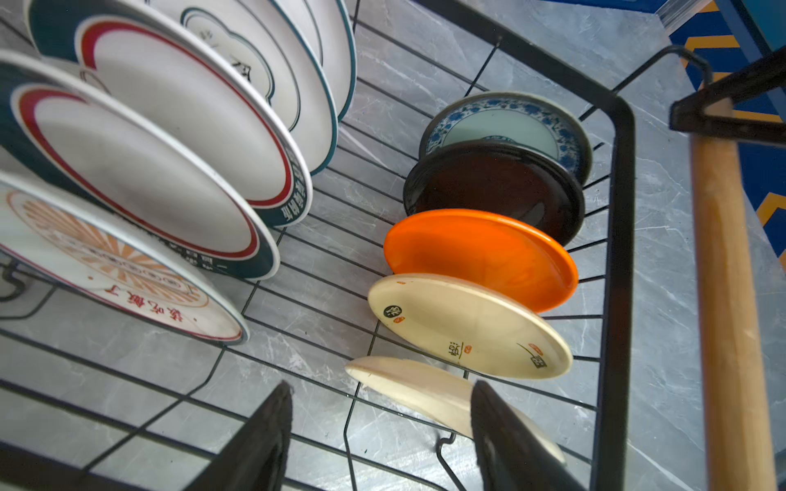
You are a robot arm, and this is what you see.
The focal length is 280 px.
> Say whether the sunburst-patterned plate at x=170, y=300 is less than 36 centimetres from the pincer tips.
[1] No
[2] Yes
2
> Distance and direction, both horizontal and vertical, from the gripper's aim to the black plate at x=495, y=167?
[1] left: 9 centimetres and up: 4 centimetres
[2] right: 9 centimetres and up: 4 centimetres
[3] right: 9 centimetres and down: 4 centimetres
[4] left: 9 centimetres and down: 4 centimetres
2
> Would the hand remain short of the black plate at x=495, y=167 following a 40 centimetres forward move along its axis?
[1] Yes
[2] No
2
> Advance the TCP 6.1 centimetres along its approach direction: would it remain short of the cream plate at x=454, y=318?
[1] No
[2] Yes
2
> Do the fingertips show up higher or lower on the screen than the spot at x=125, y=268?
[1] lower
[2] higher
1
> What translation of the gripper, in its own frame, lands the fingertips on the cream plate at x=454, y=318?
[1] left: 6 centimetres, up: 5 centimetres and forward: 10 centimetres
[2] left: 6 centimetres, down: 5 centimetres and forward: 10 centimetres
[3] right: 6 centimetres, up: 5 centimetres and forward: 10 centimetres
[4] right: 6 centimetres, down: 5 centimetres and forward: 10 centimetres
4
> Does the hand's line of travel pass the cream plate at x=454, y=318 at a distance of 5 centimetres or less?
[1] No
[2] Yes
1
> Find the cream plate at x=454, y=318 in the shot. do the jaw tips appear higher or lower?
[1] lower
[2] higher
1
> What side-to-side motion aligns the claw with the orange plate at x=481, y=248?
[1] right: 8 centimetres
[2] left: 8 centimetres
1
